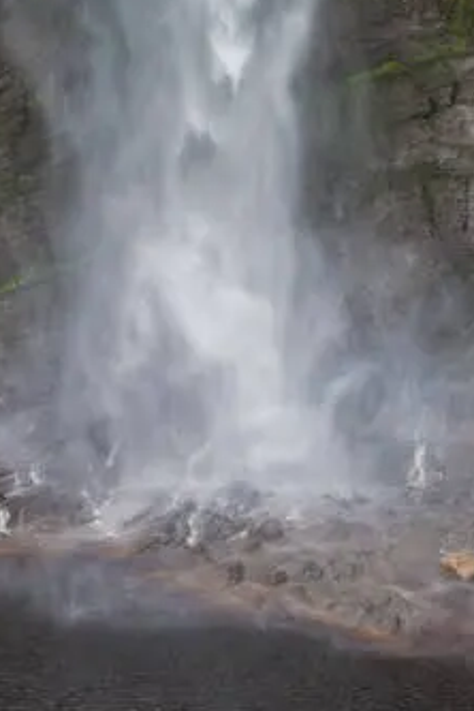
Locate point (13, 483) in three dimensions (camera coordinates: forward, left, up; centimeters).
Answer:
(1448, 285, -164)

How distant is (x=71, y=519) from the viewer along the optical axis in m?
13.7

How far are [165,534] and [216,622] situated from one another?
2013 millimetres

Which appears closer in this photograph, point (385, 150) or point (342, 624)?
point (342, 624)

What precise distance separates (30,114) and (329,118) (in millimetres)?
4682

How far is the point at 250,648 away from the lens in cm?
1076

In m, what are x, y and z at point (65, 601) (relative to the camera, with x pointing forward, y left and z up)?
(11.70, 1.76, -2.51)

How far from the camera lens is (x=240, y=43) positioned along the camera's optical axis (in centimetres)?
1780

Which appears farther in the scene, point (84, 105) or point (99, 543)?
point (84, 105)

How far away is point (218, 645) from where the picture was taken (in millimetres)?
10794

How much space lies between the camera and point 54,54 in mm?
16833

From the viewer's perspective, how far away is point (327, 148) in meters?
17.9

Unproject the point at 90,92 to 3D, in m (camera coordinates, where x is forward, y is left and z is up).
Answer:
(17.42, 2.28, 4.09)

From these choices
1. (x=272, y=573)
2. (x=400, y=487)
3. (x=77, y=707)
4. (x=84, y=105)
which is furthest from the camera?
(x=84, y=105)

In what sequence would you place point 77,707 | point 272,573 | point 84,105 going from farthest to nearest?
1. point 84,105
2. point 272,573
3. point 77,707

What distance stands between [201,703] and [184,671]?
1.85 ft

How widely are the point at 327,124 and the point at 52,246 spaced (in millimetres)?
4751

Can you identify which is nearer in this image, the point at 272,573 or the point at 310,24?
the point at 272,573

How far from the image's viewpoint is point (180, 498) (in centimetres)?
1410

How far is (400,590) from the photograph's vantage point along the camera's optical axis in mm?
11898

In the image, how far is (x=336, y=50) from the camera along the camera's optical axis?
17.5 metres

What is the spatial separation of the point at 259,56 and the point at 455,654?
10.5 meters

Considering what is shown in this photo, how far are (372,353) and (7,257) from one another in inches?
231
